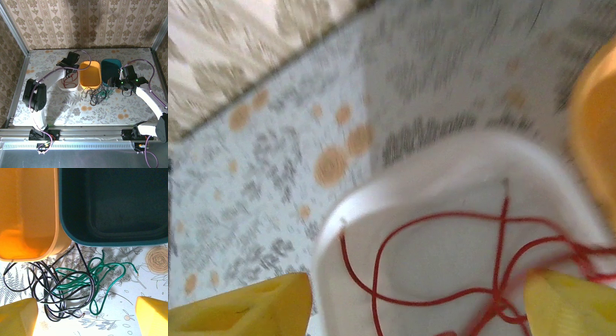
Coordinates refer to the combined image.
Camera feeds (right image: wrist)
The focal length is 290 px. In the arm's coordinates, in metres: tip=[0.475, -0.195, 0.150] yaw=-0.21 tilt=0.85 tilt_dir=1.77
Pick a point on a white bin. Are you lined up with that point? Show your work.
White bin: pixel (417, 162)
Spot straight below the gripper: (491, 277)
Gap right in the picture ≈ -0.027 m
Gap up in the picture ≈ 0.067 m
Picture right, in the arm's axes = (cos(yaw), sin(yaw)) = (cos(-0.21), sin(-0.21)) = (0.978, -0.208)
Picture up, in the arm's axes = (-sin(yaw), cos(yaw)) = (0.208, 0.978)
Move = gap right × picture right + gap up × picture up = -0.027 × (0.978, -0.208) + 0.067 × (0.208, 0.978) = (-0.012, 0.071) m
New position = tip + move = (0.475, -0.195) + (-0.012, 0.071) = (0.463, -0.124) m
Distance to move = √((-0.012)² + 0.071²) = 0.072 m
Lined up (within 0.02 m)? 0.072 ≥ 0.02, so no
